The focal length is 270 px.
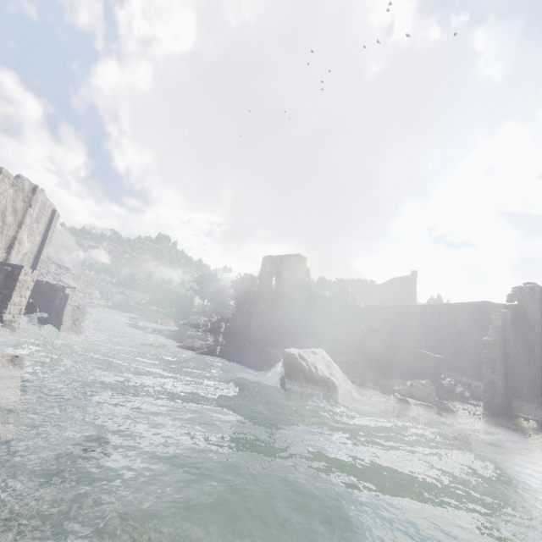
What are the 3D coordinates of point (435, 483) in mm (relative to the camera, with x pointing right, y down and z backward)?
(5504, 7088, -9055)

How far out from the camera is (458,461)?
998 cm

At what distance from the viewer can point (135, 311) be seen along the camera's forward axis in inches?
2571

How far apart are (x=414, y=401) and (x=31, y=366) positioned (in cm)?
1839

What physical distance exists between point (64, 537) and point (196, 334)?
1353 inches

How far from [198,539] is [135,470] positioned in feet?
8.15

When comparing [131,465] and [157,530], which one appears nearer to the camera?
[157,530]

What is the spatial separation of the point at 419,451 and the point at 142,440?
10486 mm

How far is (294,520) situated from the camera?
20.9ft

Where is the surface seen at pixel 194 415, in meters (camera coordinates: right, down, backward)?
(-3.21, 6.06, -11.37)

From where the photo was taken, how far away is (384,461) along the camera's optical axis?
9938 millimetres

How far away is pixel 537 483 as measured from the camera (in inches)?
361

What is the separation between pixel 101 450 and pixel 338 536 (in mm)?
5688

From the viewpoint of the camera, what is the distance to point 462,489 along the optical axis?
9148 millimetres

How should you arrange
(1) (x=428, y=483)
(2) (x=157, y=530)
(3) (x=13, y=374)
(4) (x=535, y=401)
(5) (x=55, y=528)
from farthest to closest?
(4) (x=535, y=401)
(1) (x=428, y=483)
(3) (x=13, y=374)
(2) (x=157, y=530)
(5) (x=55, y=528)

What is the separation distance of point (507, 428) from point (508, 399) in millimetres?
2669

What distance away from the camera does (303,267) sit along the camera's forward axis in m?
34.2

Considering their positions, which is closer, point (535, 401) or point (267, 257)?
point (535, 401)

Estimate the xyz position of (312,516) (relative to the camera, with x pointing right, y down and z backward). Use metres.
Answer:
(1.01, 6.03, -6.67)

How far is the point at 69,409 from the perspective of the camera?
8.74 metres

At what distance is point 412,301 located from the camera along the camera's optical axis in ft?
214

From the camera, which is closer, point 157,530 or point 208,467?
point 157,530

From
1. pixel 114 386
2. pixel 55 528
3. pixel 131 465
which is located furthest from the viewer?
pixel 114 386
